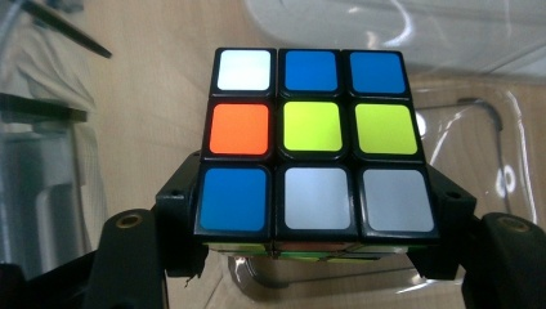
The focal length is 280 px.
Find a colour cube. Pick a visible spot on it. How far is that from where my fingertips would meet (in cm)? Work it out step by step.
Where the fingertips would meet: at (294, 175), depth ~ 11.2 cm
Colour cube: at (313, 189), depth ~ 7.3 cm
Ahead = object depth - fingertip depth = 7.3 - 11.2 = -3.9 cm
Right of the fingertips ~ 0.2 cm
Down from the fingertips ~ 0.1 cm
Distance = sqrt(ahead**2 + right**2 + down**2) = sqrt((-3.9)**2 + 0.2**2 + 0.1**2) = 3.9 cm
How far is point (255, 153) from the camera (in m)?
0.077
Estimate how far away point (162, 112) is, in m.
0.183
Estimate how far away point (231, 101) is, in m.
0.084
